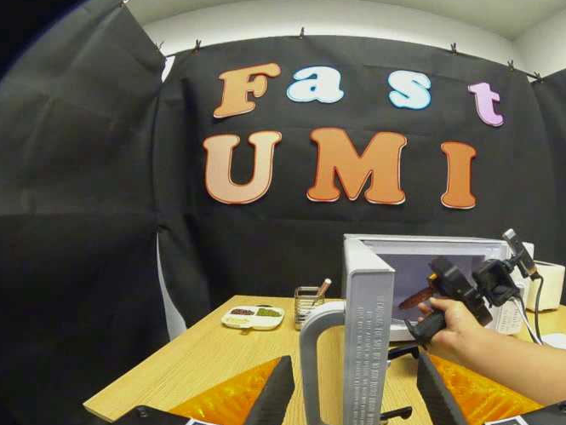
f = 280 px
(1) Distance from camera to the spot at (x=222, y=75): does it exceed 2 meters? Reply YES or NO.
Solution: NO
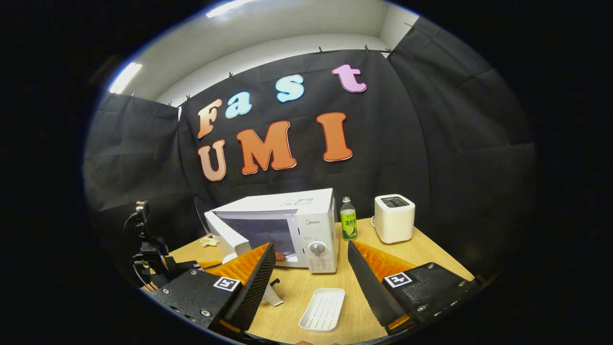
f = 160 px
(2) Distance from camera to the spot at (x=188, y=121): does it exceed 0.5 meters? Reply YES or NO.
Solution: YES
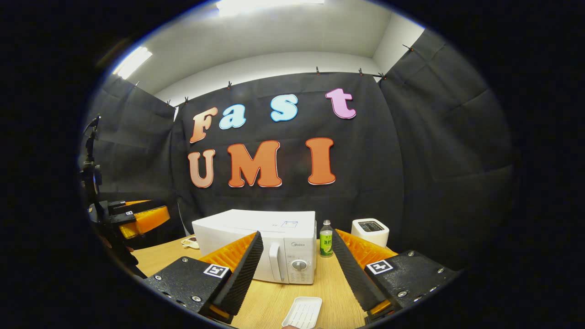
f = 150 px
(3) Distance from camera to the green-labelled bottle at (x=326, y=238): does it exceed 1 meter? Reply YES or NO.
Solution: NO
